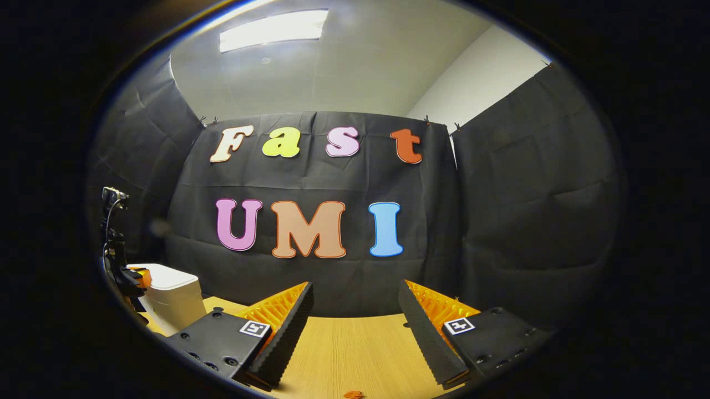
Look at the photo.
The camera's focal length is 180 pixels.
<question>Is the spot at pixel [288, 220] out past 400 millimetres from the camera?</question>
<answer>Yes.</answer>
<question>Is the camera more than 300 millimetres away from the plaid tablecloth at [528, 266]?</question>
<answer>I can't find the plaid tablecloth in this picture.</answer>
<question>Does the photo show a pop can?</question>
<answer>No.</answer>
<question>Where in the image can you see a wooden table?</question>
<answer>[355, 343]</answer>
